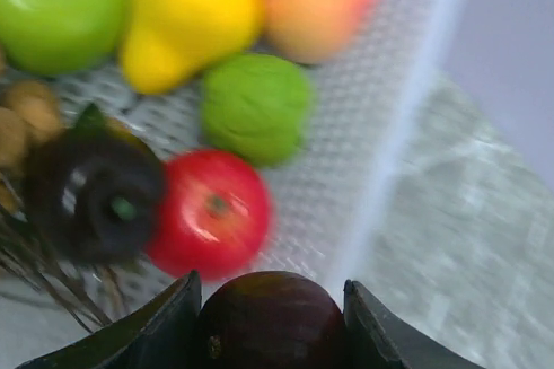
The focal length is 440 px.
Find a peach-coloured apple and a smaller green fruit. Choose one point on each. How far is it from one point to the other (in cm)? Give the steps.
Peach-coloured apple: at (313, 7), depth ≈ 25.7 cm
Smaller green fruit: at (257, 106), depth ≈ 24.6 cm
Offset across the image ≈ 6.9 cm
Depth offset = 25.7 - 24.6 = 1.1 cm
Straight-line distance = √(offset across the image² + depth offset²) = √(6.9² + 1.1²) = 7.0 cm
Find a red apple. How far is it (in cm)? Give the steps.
Location: (209, 213)
Edge pixels: (162, 206), (270, 230)
Size in the image = √((270 - 162)² + (230 - 206)²) = 111 px
True size ≈ 6.0 cm
Depth = focal length × true size / size in the image = 440 × 6.0 / 111 = 23.8 cm
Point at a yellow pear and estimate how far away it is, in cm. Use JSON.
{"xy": [181, 18], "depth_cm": 23.1}
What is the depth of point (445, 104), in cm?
39.9
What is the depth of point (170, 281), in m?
0.283
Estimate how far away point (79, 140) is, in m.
0.188
